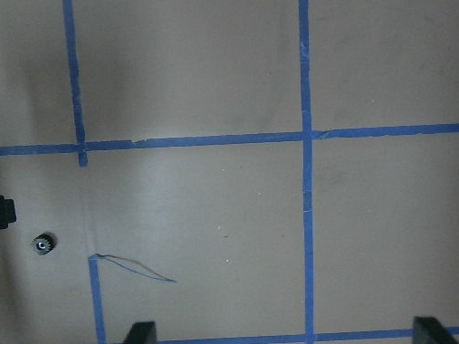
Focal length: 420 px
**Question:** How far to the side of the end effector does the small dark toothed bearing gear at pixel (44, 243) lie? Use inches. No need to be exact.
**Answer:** 9 inches to the left.

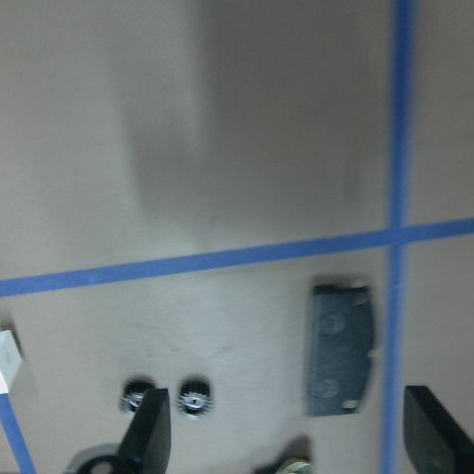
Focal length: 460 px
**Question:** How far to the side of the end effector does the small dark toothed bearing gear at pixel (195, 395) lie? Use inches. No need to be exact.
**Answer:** 2 inches to the left.

